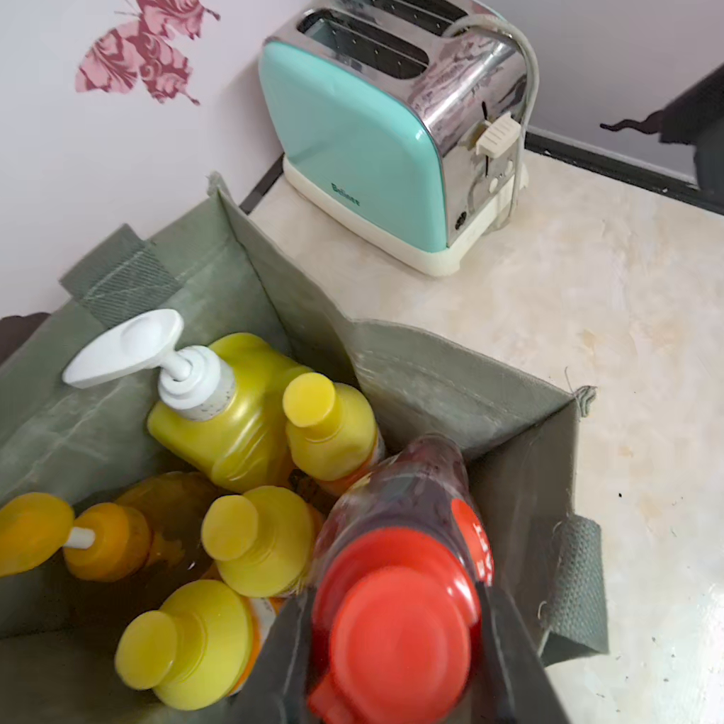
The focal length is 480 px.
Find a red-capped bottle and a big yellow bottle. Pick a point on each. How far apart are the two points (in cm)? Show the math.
Red-capped bottle: at (401, 554), depth ≈ 8.4 cm
Big yellow bottle: at (217, 418), depth ≈ 26.1 cm
Difference in the image plane ≈ 9.5 cm
Depth difference = 26.1 - 8.4 = 17.7 cm
Distance = √(difference in the image plane² + depth difference²) = √(9.5² + 17.7²) = 20.1 cm
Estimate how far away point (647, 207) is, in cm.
55.9
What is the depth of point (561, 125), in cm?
66.1
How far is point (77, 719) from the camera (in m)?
0.194
